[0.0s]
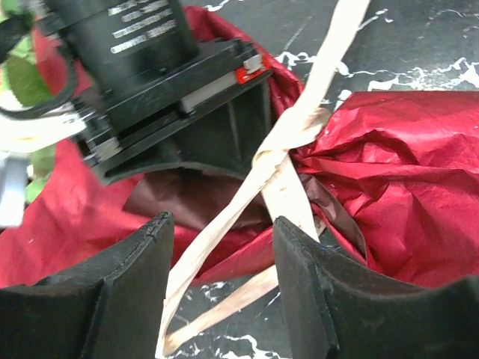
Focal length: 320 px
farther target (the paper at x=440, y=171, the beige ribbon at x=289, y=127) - The beige ribbon.
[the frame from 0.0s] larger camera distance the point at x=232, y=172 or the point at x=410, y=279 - The point at x=232, y=172.
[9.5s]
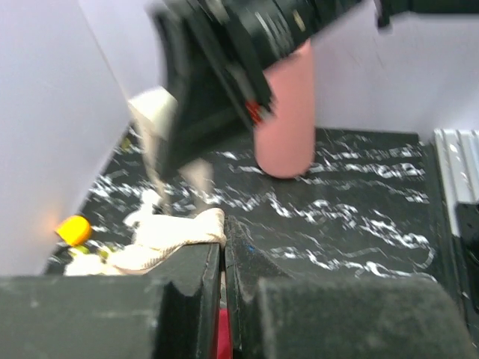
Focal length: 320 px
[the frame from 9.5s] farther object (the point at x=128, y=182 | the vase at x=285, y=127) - The point at x=128, y=182.
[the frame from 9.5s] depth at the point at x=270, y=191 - 0.67 meters.
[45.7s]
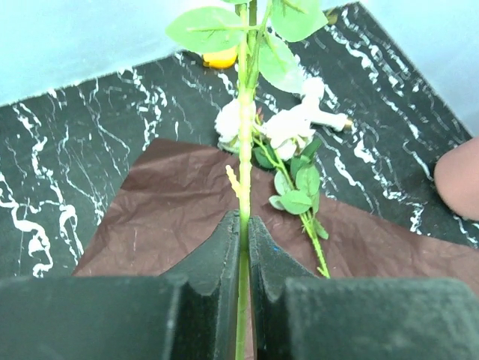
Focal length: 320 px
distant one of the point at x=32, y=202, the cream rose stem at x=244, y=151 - The point at x=32, y=202.
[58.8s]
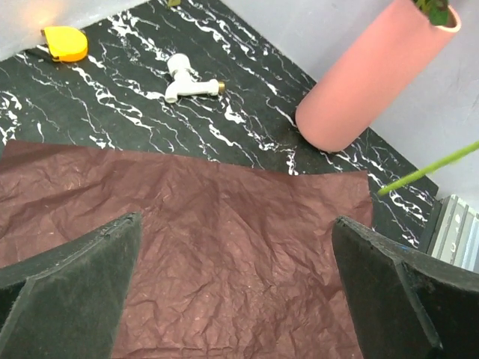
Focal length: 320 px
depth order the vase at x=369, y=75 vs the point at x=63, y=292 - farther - The vase at x=369, y=75.
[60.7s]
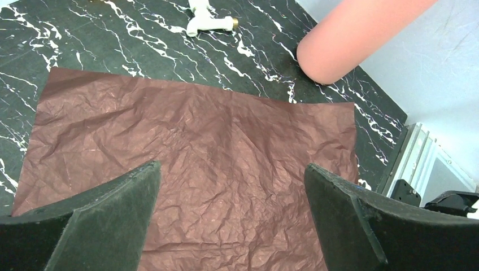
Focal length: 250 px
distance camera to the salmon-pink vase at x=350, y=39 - 0.44 meters.
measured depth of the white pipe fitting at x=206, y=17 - 0.46 meters.
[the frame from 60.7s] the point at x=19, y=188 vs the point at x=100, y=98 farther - The point at x=100, y=98.
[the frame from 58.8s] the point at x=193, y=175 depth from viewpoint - 0.49 meters.
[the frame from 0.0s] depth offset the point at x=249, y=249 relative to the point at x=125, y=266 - 0.11 meters.
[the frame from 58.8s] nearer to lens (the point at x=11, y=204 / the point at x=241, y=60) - The point at x=11, y=204.
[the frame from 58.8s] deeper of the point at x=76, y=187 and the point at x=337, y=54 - The point at x=337, y=54.
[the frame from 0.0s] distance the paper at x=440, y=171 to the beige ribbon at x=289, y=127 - 0.08 meters.
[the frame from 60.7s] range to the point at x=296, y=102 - 0.52 meters.
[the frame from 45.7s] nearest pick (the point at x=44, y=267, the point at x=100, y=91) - The point at x=44, y=267.
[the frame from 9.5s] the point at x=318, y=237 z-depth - 0.60 meters.
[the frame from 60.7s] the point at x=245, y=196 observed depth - 0.41 meters.
